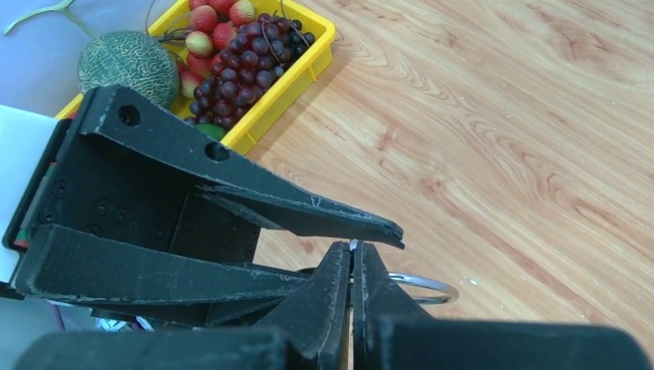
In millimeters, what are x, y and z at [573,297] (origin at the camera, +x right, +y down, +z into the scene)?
(264, 120, 440)

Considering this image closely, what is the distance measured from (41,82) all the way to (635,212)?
0.760 metres

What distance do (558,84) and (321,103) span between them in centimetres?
31.3

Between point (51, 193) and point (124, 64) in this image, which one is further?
point (124, 64)

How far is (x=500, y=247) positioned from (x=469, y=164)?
0.108 metres

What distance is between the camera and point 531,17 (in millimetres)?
589

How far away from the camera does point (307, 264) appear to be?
1.706 feet

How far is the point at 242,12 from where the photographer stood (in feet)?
2.037

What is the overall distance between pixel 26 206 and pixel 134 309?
0.049 meters

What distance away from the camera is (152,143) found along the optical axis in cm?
15.5

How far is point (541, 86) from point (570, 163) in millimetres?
113

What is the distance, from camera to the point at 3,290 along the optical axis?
0.149 metres

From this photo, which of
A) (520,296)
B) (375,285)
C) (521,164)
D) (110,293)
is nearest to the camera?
(375,285)

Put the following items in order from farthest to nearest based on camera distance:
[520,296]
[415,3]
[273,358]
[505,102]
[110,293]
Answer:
1. [415,3]
2. [505,102]
3. [520,296]
4. [110,293]
5. [273,358]

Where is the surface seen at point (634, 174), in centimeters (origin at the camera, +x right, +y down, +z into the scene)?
(35.6, -1.2, 47.5)

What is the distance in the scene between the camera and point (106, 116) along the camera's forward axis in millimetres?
147

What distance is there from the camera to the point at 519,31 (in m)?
0.585

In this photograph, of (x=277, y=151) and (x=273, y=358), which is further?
(x=277, y=151)

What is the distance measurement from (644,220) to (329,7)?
0.518m

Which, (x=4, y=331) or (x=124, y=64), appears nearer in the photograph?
(x=124, y=64)

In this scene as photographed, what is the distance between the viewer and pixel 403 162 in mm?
545

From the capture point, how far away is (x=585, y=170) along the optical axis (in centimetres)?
48.9

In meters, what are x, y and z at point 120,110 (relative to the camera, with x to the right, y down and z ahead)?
(-0.070, -0.025, 0.152)
